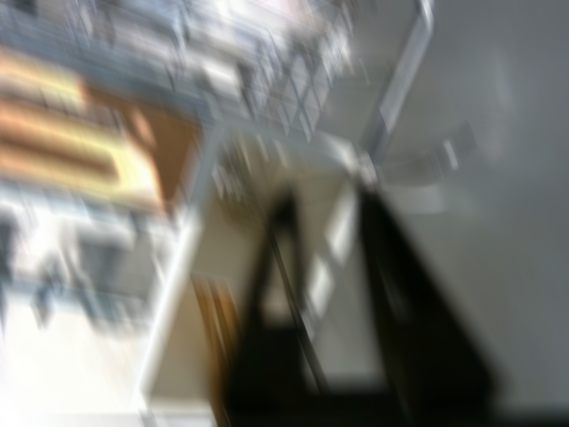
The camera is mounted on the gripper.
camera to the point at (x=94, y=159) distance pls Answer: Roughly 20.6 cm
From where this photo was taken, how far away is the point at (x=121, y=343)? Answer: Roughly 84.0 cm
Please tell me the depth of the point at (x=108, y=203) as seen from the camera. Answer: Roughly 21.5 cm
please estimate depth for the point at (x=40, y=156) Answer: Roughly 20.1 cm
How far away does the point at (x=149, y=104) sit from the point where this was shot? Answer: Roughly 20.2 cm
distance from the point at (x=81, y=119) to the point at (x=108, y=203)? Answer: Roughly 4.5 cm
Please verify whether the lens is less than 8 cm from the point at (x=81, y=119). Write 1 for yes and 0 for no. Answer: 0
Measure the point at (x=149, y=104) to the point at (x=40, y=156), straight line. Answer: Roughly 6.1 cm
